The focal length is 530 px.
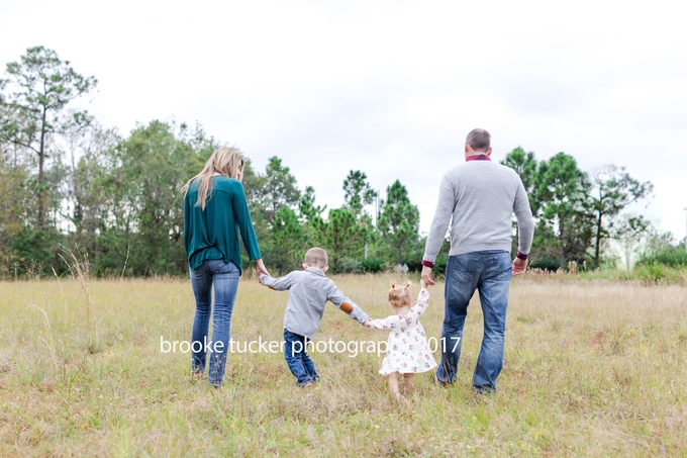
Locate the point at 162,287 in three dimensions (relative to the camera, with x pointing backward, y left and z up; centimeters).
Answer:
(-1079, 368, -119)

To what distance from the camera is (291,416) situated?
3334 mm

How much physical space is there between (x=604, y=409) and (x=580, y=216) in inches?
1022

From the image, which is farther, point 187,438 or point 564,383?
point 564,383

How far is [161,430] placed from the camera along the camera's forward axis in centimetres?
296

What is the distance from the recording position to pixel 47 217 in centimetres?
2273

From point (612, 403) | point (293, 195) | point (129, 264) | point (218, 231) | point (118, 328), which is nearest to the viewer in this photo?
point (612, 403)

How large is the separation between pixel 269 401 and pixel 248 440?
69 centimetres

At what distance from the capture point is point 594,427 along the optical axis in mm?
2979

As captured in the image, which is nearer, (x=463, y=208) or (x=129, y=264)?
(x=463, y=208)

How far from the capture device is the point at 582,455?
8.63ft

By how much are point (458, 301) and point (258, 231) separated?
57.6 ft

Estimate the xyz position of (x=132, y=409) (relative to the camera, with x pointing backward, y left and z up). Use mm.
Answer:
(-3410, 1353, -1161)

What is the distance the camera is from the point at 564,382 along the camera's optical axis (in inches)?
156

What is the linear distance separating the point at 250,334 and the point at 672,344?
4567 millimetres

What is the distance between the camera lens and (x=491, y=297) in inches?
151

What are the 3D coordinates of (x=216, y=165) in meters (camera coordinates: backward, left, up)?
(-4.22, 1.01, 0.51)

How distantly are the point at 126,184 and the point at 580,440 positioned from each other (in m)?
16.9

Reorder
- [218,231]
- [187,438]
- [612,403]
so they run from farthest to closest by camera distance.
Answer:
[218,231] → [612,403] → [187,438]

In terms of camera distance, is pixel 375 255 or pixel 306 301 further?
pixel 375 255

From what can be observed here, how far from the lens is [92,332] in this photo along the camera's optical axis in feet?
19.2

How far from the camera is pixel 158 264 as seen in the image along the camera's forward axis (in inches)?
672

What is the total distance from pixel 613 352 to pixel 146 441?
182 inches
